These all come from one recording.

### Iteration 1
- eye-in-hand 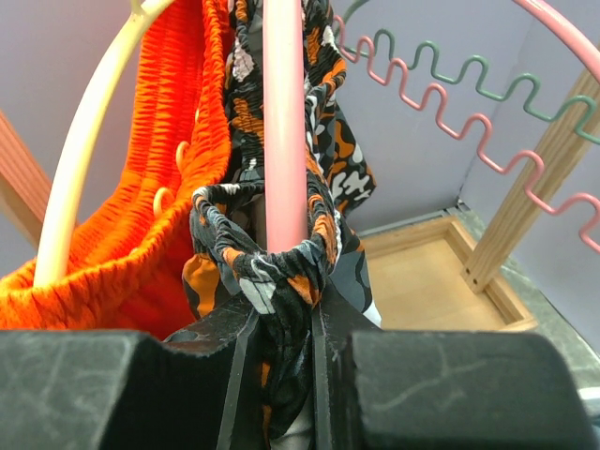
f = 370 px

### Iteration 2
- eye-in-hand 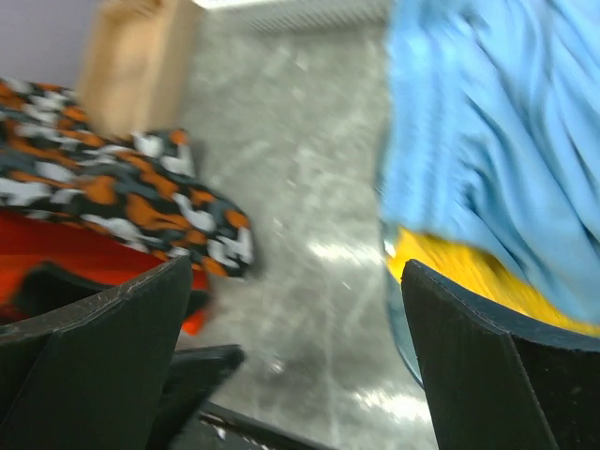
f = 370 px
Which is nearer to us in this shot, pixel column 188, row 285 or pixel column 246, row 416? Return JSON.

{"answer": "pixel column 188, row 285"}

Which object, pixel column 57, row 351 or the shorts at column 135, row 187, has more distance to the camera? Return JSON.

{"answer": "shorts at column 135, row 187"}

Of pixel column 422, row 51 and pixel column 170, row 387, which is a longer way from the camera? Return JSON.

{"answer": "pixel column 422, row 51"}

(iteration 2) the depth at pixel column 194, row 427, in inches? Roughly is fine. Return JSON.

{"answer_in": 16}

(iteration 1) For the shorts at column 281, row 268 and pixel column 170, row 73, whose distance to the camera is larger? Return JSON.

{"answer": "pixel column 170, row 73"}

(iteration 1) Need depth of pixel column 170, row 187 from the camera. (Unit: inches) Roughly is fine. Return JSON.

{"answer_in": 11}

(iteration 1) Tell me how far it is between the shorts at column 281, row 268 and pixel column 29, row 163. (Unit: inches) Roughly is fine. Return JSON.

{"answer_in": 10}

